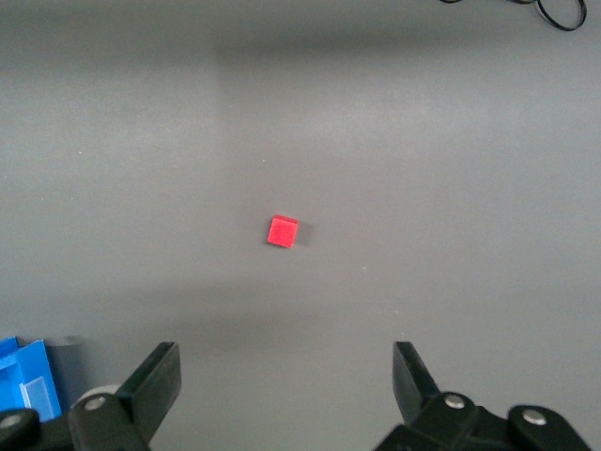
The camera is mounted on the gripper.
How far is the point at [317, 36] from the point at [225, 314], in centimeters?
Estimated: 43.4 cm.
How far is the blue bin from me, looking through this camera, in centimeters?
Depth: 51.7 cm.
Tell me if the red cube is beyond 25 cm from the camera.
yes
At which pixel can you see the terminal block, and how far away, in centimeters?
I can't tell, because I don't see any terminal block.
